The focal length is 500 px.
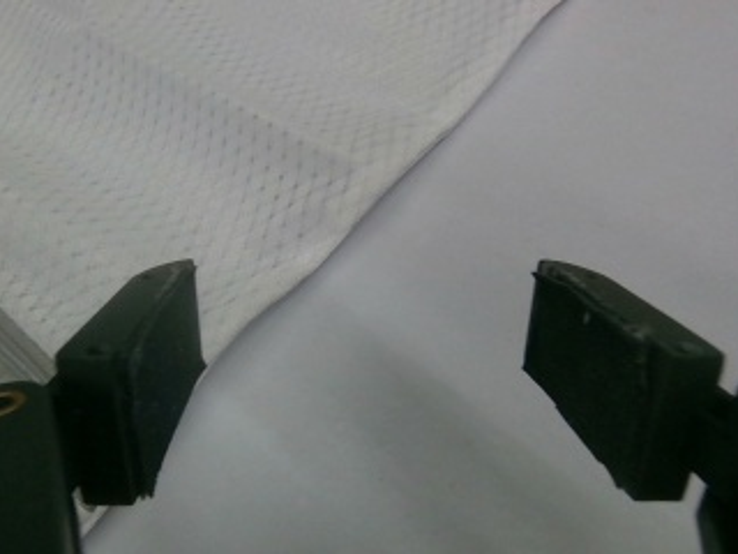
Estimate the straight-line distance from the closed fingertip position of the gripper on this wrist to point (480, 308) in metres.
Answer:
0.052

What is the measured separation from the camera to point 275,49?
21.1 centimetres

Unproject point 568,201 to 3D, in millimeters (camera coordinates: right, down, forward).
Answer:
(67, -25, 174)

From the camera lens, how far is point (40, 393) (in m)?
0.062

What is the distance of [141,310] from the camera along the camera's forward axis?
2.97 inches

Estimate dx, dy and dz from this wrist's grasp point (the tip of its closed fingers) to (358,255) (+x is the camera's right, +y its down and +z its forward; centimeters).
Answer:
(-0.5, -1.3, 4.9)

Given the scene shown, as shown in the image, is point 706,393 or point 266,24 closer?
point 706,393

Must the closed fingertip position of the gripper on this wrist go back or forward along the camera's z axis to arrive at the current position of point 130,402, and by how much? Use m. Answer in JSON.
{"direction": "back", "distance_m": 0.047}

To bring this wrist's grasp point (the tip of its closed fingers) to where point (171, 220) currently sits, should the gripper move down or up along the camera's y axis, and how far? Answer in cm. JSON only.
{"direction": "up", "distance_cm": 2.6}

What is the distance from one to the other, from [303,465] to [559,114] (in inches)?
6.17

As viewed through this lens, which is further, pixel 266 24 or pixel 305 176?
pixel 266 24

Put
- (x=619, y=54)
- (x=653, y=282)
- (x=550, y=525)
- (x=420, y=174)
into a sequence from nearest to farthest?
(x=550, y=525)
(x=653, y=282)
(x=420, y=174)
(x=619, y=54)

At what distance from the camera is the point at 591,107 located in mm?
197

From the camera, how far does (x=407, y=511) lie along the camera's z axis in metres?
0.124

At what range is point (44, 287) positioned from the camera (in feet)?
0.498

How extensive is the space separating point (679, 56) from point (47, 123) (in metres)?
0.256

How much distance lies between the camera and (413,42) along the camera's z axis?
0.213m

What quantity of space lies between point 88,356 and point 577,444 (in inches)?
4.70

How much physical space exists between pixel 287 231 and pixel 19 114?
4.98 inches

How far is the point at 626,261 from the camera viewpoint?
16.3 centimetres

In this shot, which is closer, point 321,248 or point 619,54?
point 321,248

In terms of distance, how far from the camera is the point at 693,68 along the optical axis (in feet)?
0.686

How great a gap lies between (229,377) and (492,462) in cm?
7.4

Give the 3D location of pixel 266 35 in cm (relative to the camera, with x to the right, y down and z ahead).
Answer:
(-4.5, -10.6, 21.6)

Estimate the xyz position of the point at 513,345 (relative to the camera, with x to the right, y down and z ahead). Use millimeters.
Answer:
(41, 20, 147)

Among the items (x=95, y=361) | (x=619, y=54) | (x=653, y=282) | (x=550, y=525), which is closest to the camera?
(x=95, y=361)
